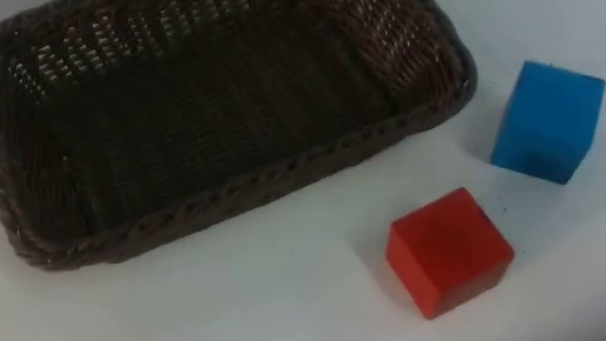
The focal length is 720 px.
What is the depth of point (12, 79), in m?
0.488
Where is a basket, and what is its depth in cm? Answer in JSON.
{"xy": [148, 106], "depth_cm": 51.0}
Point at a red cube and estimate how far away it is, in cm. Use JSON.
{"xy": [448, 253], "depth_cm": 40.0}
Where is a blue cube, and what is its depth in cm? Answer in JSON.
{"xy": [550, 122], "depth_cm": 43.0}
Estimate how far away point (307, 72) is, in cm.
51.0
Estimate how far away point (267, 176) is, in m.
0.412
